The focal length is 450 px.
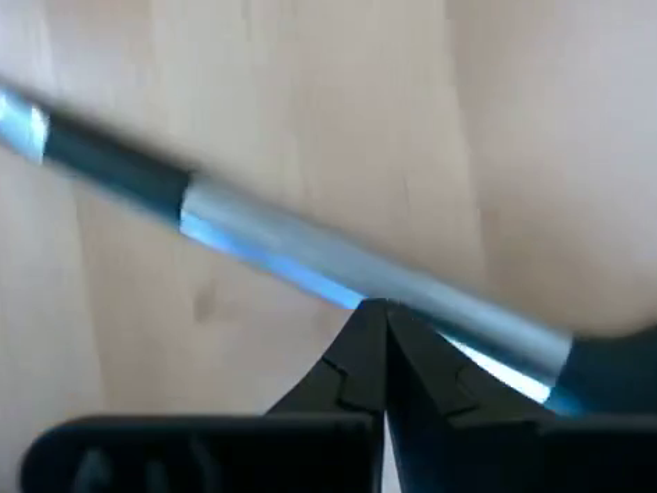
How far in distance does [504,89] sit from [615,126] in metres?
0.027

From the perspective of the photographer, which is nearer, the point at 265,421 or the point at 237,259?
the point at 265,421

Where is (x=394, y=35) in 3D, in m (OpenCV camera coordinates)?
(0.018, -0.058, 0.122)

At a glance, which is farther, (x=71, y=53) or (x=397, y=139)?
(x=71, y=53)

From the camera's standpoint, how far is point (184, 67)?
0.147 metres

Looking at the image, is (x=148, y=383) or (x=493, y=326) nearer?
(x=493, y=326)

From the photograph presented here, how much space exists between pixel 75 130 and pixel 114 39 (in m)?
0.034

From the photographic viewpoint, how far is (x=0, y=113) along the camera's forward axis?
0.169 meters

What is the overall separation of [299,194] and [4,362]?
149 millimetres

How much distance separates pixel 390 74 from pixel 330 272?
57 millimetres

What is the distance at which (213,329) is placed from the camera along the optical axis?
0.487ft

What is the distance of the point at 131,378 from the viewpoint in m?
0.163

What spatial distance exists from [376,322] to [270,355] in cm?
6.1

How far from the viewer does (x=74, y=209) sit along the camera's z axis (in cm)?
16.8

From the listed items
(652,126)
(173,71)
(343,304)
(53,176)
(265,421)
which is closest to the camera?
(265,421)

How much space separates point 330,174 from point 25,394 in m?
0.156

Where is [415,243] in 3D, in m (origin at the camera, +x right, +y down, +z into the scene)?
(0.024, -0.001, 0.123)

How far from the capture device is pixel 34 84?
17.3 centimetres

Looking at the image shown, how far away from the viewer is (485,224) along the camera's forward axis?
0.116 m

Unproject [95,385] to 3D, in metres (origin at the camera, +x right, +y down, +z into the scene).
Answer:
(-0.087, 0.051, 0.169)

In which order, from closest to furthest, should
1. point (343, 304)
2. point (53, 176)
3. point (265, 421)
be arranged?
point (265, 421)
point (343, 304)
point (53, 176)

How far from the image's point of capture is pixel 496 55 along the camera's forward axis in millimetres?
113

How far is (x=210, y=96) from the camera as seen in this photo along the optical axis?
0.144 meters
